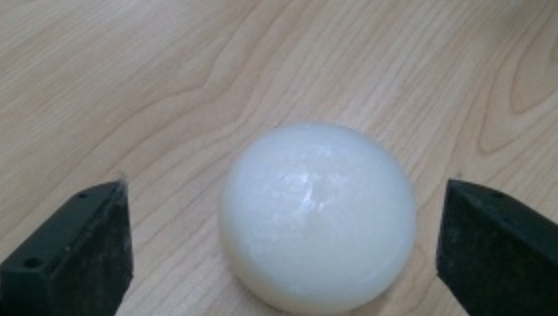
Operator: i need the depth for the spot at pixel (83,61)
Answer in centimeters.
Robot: Maybe 20.6 centimeters.
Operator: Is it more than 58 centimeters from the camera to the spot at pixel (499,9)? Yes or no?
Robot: no
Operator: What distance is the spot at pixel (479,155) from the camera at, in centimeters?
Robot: I'd say 19.2 centimeters.
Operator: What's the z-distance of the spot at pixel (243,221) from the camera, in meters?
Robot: Around 0.136 meters.
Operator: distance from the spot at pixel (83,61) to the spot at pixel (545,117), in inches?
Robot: approx 8.5 inches
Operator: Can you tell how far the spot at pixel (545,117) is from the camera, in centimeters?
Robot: Around 20.3 centimeters.
